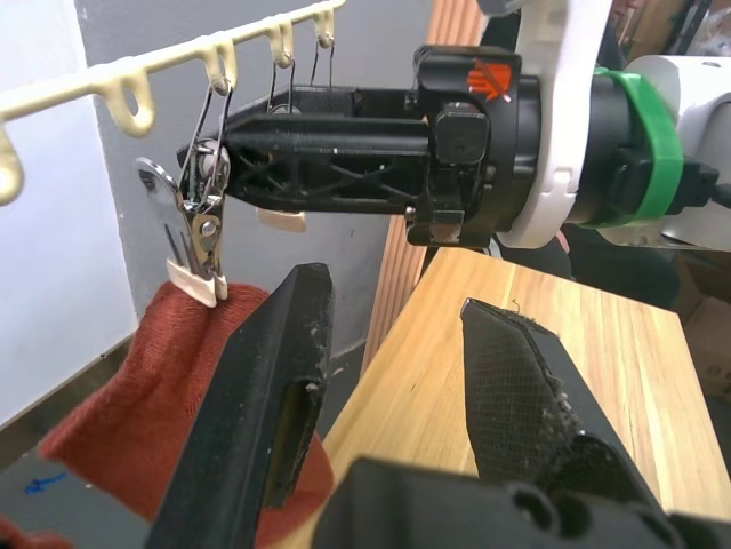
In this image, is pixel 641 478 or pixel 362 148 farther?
pixel 362 148

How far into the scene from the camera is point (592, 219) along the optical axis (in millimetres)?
136

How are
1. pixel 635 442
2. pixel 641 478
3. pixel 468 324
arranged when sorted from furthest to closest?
pixel 635 442 → pixel 468 324 → pixel 641 478

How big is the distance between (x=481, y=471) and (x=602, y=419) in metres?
0.03

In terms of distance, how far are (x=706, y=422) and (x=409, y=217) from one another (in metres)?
0.42

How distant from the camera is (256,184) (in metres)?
0.12

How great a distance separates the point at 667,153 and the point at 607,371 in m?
0.39

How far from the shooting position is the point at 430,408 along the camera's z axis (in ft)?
1.15

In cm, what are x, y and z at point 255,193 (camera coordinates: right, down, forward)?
(-3.0, -2.2, 12.4)

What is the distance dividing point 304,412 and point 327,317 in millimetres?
17

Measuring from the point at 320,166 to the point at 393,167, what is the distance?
0.064ft

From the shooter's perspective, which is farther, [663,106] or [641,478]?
[663,106]

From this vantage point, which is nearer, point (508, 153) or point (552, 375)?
point (552, 375)

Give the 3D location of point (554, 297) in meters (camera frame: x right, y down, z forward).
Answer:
(0.233, 0.029, 0.549)

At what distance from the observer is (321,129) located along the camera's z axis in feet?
0.39

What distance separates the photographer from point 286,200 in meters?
0.12

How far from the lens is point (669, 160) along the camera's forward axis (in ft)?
0.38

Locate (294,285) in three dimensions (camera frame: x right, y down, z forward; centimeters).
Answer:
(-1.3, 0.2, 8.3)

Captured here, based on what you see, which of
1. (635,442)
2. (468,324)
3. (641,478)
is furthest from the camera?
(635,442)

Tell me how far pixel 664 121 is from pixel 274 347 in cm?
12.1

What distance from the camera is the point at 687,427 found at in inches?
15.31

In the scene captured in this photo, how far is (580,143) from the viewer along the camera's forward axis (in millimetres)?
117

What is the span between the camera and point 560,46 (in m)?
0.11
